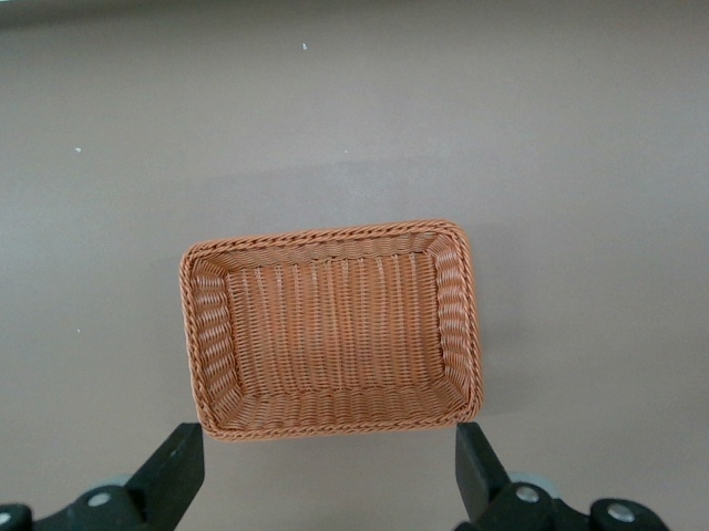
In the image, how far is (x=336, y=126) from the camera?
0.54 metres

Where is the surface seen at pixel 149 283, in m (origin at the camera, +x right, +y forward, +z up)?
(-0.273, 0.558, -0.018)

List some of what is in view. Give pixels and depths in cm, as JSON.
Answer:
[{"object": "brown basket", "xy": [211, 365], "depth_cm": 51.7}]

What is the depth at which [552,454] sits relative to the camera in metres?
0.55

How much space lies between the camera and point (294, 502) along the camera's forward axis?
0.56 metres

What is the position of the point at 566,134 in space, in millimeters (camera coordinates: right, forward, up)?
(260, 531, 170)

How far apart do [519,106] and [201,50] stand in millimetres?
406

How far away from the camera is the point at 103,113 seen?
548mm

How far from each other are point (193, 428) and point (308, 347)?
41.1cm

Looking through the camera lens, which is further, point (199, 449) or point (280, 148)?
point (280, 148)

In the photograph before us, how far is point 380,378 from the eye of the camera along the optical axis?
0.55m

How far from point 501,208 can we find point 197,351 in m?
0.41

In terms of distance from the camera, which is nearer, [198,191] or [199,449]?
[199,449]

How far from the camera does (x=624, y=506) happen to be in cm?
9.6

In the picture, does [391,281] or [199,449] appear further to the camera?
[391,281]

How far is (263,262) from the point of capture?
1.752 ft

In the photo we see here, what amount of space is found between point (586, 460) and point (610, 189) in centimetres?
35.0

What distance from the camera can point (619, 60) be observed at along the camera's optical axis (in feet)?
1.72
